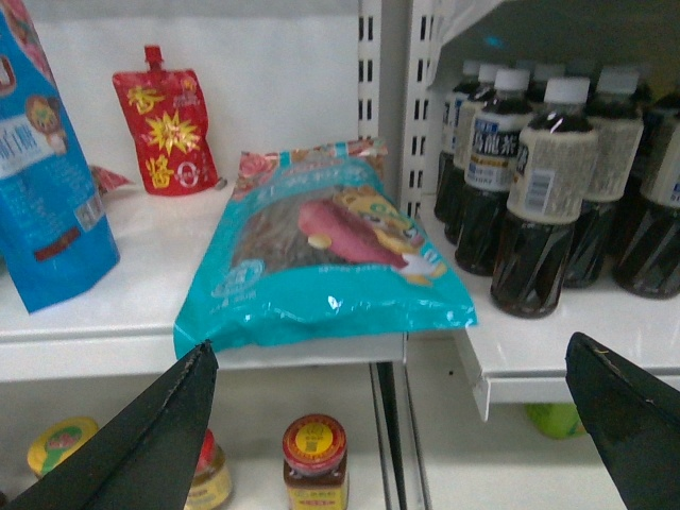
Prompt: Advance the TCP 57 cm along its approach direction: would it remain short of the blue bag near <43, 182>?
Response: No.

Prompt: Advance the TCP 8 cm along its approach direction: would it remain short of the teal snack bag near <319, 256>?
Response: Yes.

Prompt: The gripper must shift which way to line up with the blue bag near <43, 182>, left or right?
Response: left

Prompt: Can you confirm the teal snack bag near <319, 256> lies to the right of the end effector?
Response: No.

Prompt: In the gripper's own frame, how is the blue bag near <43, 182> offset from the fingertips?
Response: Left by 24.3 cm, down by 4.2 cm and forward by 24.1 cm.

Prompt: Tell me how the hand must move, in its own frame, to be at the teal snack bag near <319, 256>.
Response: Left by 2.9 cm, down by 8.8 cm and forward by 20.4 cm.

